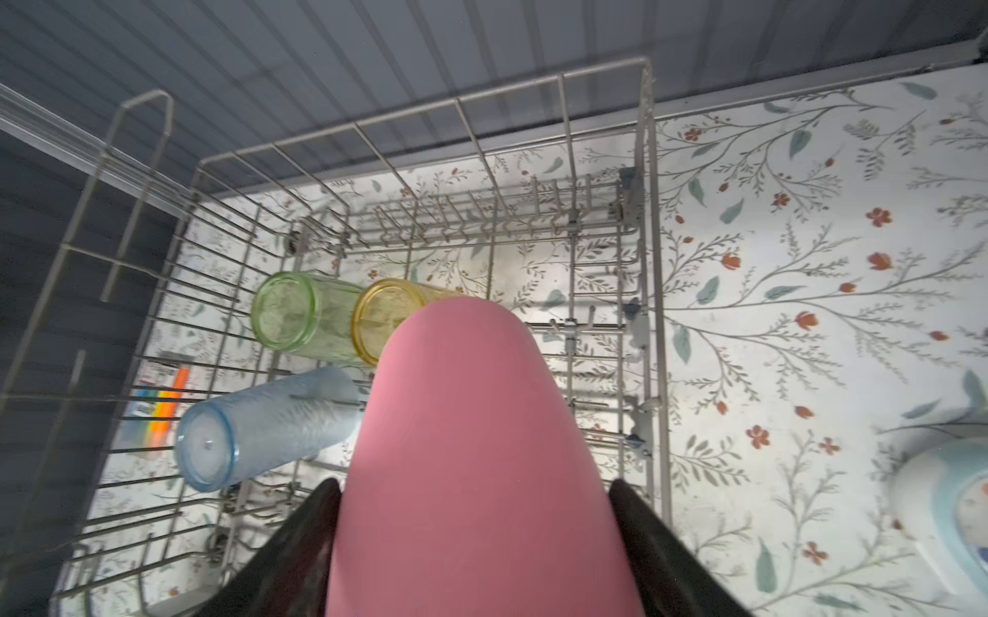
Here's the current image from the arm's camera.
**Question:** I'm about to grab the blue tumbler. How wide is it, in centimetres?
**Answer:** 7.0

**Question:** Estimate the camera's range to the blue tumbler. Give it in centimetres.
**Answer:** 27.4

